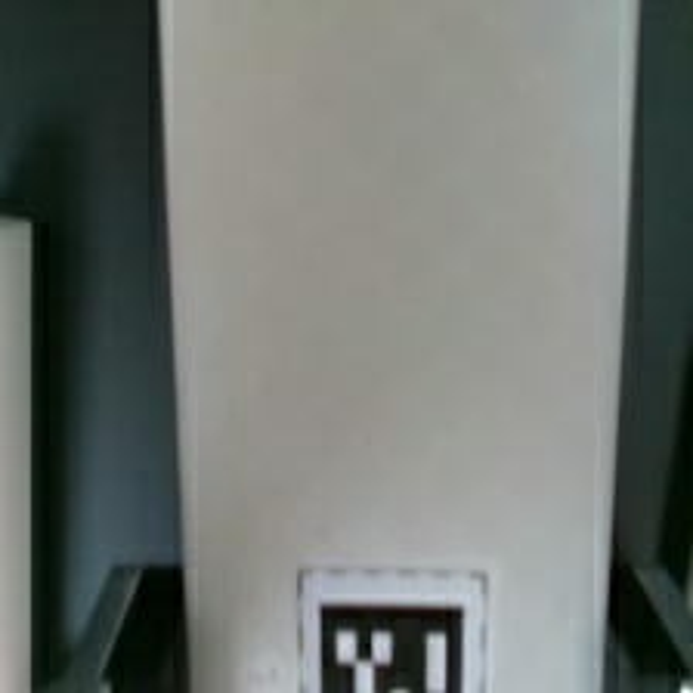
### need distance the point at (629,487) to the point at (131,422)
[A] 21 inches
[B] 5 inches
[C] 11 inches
C

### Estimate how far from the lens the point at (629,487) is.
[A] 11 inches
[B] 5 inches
A

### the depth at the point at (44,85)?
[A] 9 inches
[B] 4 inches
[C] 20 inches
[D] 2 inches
A

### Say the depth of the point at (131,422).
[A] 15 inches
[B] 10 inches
B

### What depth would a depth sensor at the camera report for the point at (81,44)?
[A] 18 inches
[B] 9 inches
B

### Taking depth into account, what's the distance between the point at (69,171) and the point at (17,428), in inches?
3 inches

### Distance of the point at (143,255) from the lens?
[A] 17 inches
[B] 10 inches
B

